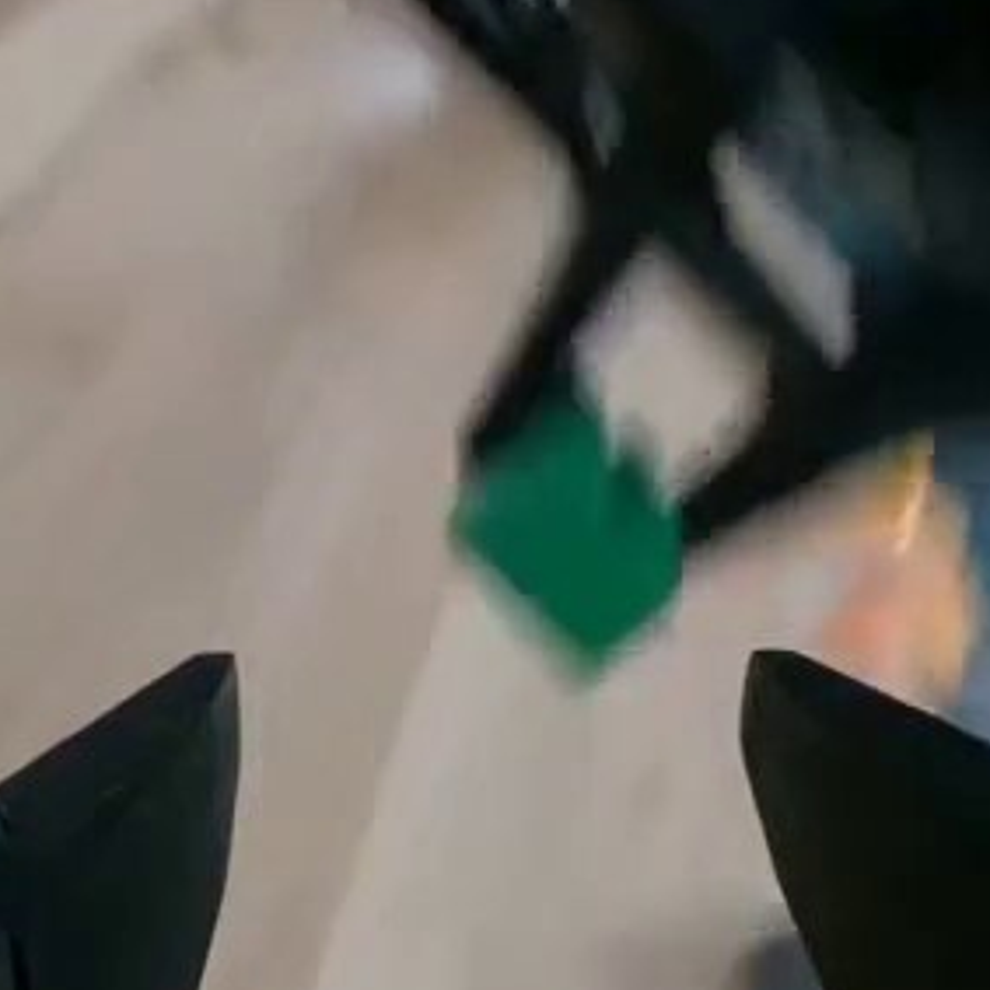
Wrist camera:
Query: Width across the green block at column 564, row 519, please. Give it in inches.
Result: 1.3 inches
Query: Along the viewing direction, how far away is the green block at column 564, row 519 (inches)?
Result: 6.4 inches
